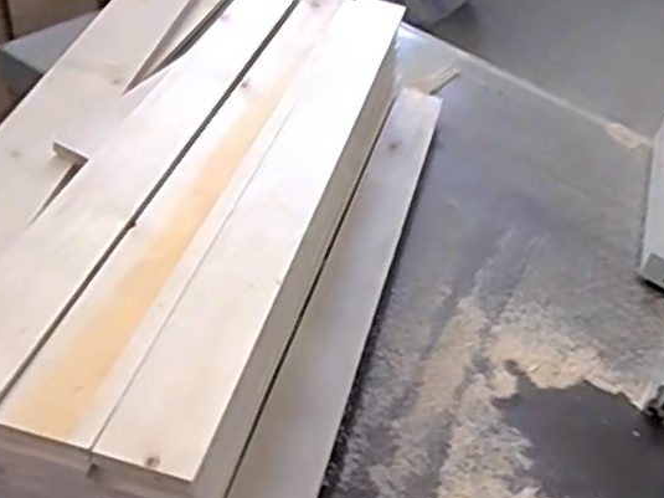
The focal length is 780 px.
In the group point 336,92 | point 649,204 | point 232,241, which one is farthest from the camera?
point 649,204

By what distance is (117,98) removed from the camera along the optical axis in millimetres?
926

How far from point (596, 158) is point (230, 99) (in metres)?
0.57

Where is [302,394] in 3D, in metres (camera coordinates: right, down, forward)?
(-0.026, 0.131, 0.722)

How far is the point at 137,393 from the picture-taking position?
555 mm

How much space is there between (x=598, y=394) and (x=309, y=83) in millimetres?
456

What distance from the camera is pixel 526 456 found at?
2.448 ft

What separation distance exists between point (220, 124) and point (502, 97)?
535mm

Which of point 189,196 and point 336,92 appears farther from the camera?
point 336,92

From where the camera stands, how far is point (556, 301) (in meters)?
0.90

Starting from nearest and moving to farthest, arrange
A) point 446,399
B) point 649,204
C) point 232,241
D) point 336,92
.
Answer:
point 232,241 → point 446,399 → point 336,92 → point 649,204

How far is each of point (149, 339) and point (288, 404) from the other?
0.17 metres

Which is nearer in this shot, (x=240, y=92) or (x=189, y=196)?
(x=189, y=196)

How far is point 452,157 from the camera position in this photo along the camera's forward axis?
3.430ft

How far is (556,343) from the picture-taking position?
2.793 feet

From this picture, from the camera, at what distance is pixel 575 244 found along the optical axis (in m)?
0.98

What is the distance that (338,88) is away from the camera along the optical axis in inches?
34.21

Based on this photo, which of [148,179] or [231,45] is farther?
[231,45]

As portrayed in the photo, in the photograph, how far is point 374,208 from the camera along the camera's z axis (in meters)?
0.90

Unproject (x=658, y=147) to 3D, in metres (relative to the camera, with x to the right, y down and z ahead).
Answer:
(0.471, -0.146, 1.088)

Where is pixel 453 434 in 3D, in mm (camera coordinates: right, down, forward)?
(118, 177, 755)

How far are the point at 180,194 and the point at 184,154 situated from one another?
0.05 meters

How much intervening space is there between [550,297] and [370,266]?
22.5cm
